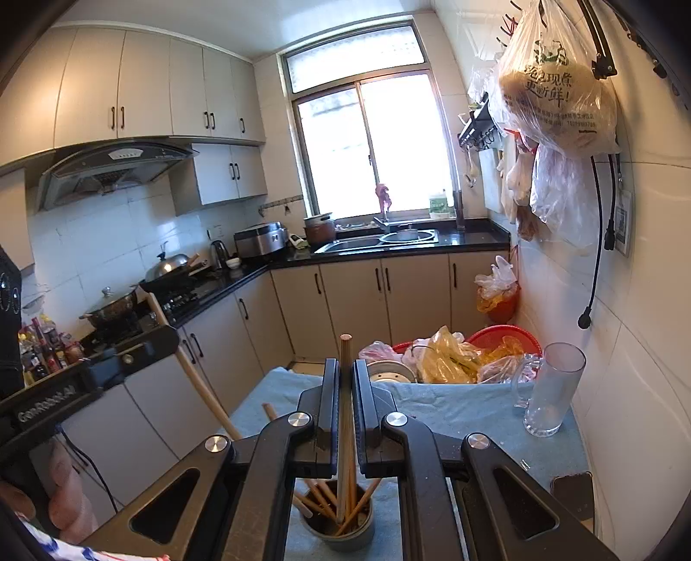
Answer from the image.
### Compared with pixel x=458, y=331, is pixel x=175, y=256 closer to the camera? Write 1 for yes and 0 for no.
1

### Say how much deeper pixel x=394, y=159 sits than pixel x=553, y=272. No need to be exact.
4 ft

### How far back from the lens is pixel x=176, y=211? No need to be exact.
5 ft

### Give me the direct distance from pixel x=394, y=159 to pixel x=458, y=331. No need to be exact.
4 ft

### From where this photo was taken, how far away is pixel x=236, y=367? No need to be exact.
4 ft

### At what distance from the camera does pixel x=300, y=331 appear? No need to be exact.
6 ft

